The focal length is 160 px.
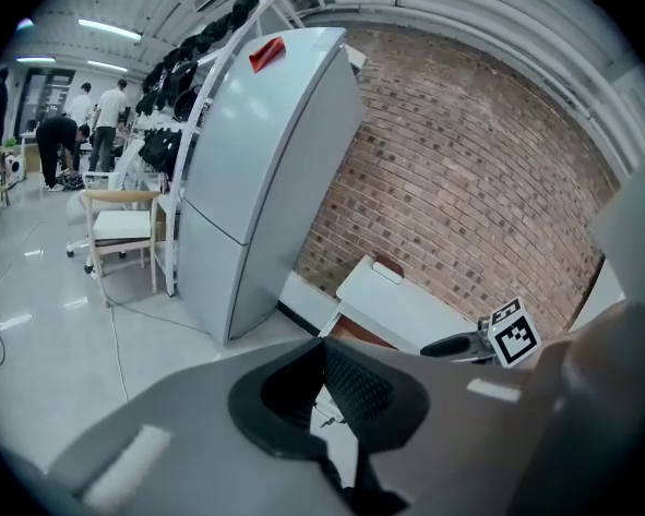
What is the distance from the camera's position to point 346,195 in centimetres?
97.8

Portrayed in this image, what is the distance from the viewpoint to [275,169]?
0.503 metres

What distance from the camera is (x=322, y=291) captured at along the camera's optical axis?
1.172 meters

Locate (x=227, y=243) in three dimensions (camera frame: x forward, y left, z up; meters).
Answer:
(0.582, 0.365, 0.055)

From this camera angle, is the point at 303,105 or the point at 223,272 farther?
the point at 223,272

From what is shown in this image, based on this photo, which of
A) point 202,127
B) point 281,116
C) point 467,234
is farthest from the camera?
point 467,234

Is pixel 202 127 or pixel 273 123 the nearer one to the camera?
pixel 273 123

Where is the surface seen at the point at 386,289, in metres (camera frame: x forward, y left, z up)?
(0.650, -0.267, -0.132)

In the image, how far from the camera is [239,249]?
1.851 feet

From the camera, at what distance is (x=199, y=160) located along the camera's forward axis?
574mm

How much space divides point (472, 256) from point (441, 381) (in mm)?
1097

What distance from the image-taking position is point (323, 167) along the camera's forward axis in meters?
0.751

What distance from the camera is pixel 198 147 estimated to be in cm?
56.7

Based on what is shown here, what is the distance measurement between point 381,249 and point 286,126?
800mm

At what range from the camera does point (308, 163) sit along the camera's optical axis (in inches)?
24.66

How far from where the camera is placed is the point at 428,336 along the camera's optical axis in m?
0.473

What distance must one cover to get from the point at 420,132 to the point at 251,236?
3.502ft

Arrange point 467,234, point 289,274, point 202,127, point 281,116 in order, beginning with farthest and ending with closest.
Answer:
point 289,274
point 467,234
point 202,127
point 281,116

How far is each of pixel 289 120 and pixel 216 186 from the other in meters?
0.374

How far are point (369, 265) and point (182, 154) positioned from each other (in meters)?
1.080

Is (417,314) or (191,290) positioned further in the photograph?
(191,290)

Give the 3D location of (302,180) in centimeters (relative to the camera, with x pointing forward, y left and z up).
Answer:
(67.2, 8.5, 33.7)

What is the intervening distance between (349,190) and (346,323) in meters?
0.764
